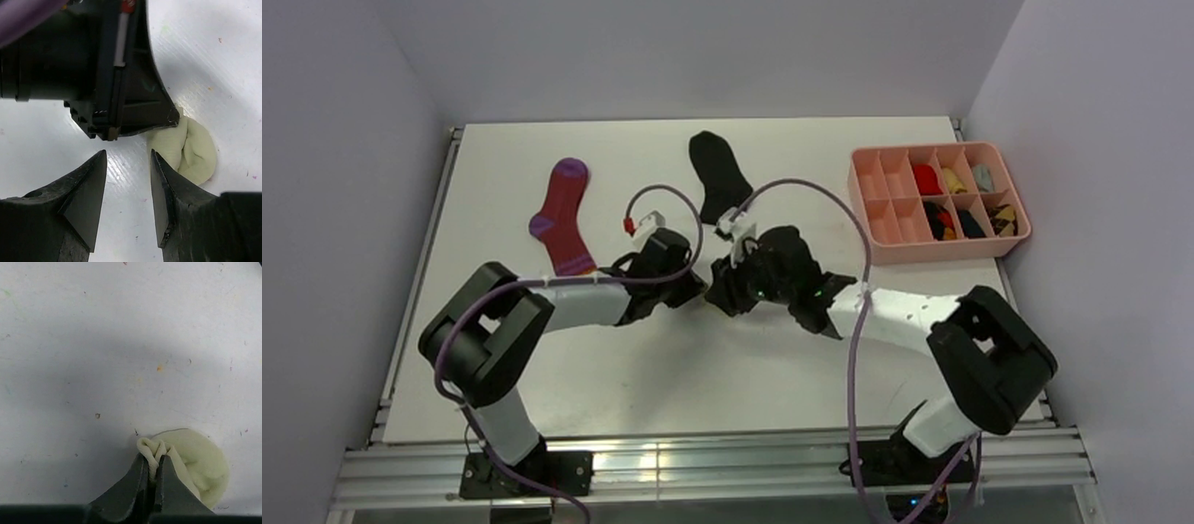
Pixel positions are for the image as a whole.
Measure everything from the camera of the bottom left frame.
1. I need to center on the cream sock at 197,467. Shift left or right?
Right
